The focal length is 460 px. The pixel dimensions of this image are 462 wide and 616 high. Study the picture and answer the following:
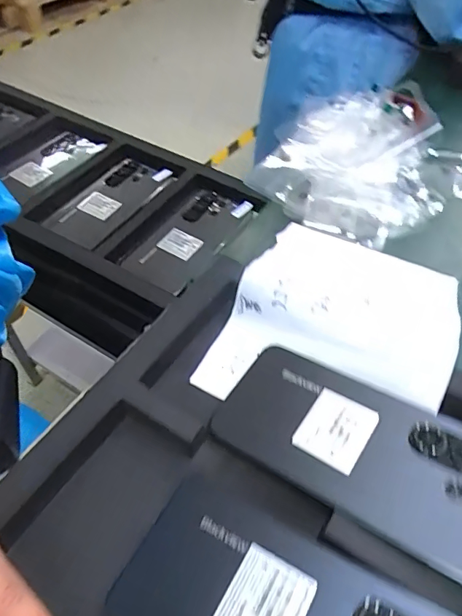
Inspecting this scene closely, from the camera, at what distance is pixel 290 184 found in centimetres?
44.5

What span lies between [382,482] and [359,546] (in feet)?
0.114

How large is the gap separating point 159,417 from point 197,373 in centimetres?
4.9

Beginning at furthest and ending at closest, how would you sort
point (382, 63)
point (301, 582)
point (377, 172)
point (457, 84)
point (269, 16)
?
point (269, 16) > point (382, 63) > point (457, 84) > point (377, 172) > point (301, 582)

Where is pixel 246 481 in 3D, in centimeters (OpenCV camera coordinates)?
(0.9, 9.5, 25.3)

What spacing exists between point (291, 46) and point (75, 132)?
421mm

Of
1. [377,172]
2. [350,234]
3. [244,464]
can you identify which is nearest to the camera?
[244,464]

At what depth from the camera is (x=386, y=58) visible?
721 mm

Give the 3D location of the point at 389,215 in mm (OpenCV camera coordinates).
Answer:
(147, -85, 428)

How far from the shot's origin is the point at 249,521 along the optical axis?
0.772ft

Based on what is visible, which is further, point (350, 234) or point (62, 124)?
point (62, 124)

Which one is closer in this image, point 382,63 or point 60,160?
point 60,160

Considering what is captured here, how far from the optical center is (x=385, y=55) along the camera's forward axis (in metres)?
0.723

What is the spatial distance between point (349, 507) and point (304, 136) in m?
0.380

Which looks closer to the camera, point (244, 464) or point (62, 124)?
point (244, 464)

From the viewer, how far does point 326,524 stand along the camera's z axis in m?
0.231

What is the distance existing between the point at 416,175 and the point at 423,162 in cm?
1.5

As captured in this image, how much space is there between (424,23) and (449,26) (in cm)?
5.5

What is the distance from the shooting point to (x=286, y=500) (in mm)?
242

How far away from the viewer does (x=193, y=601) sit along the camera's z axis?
0.215 m

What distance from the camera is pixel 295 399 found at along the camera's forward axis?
28.3 centimetres

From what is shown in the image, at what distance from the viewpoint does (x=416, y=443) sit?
25.3 centimetres

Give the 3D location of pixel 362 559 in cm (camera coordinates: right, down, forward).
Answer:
(6.2, 11.9, 21.9)
